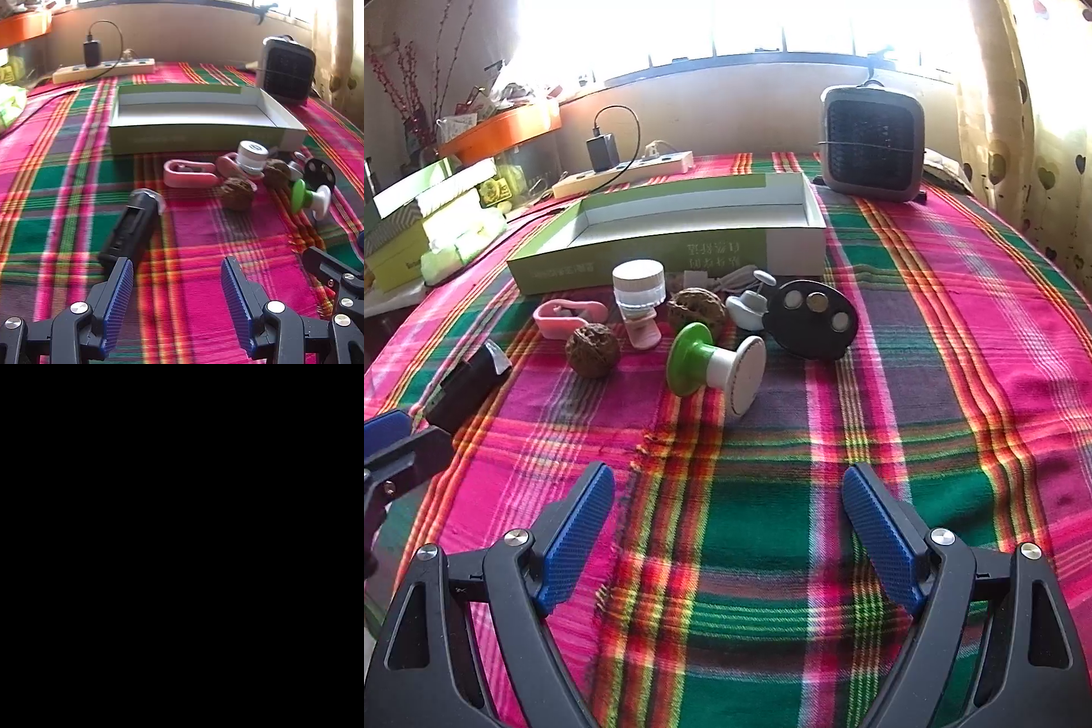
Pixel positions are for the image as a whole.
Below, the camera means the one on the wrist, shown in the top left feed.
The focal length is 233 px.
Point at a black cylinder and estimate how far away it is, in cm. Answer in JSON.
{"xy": [132, 228], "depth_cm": 15.3}
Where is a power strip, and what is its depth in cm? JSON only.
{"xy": [104, 70], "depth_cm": 45.8}
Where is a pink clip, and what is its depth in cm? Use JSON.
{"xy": [189, 173], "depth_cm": 20.2}
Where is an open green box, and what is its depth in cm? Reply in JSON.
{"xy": [198, 124], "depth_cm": 22.8}
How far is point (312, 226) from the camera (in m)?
0.189
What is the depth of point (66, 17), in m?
0.478
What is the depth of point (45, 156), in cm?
24.5
